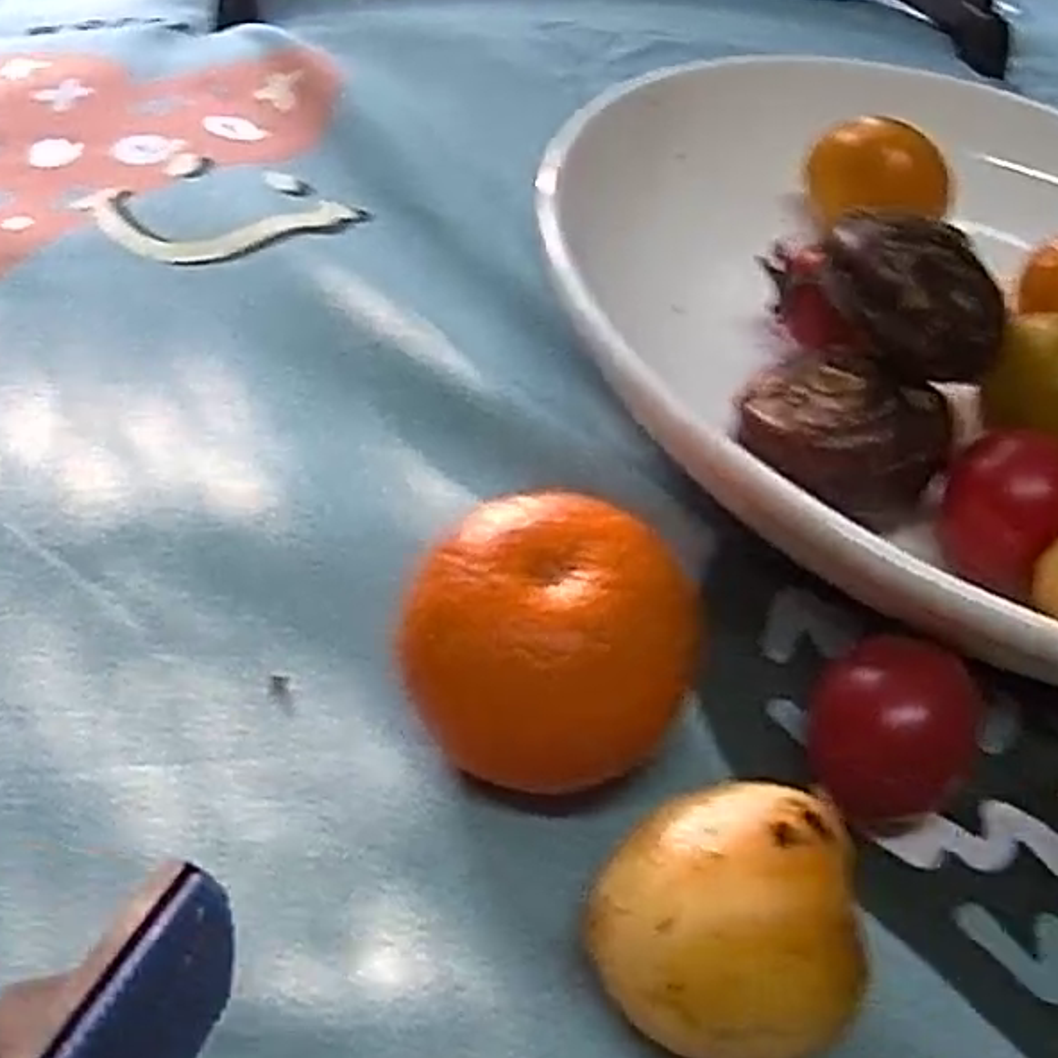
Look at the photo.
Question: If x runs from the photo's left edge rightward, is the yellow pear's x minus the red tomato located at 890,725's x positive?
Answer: No

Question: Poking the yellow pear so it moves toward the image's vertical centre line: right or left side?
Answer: Right

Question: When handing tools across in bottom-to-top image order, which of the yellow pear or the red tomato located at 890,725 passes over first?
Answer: The yellow pear

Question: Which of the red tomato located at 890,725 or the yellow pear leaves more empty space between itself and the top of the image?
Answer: The yellow pear

